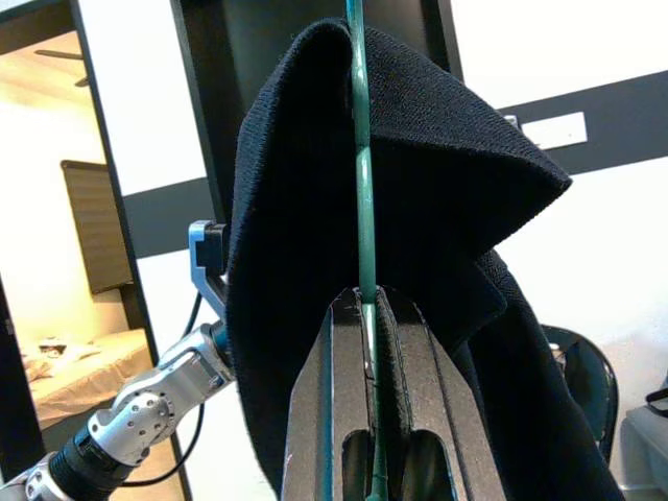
The z-distance from the camera to pixel [464, 215] is 0.115 m.
Going straight from pixel [388, 106] to pixel [366, 58] covers 0.014 m.
The distance from the camera to pixel [302, 62] comes out to 0.097 m.
The distance between the lens and pixel [102, 45] is 1.235 m.
Looking through the camera, pixel [366, 58] is about 0.106 m away.
From where the picture was taken, pixel [234, 329] is about 0.112 m away.
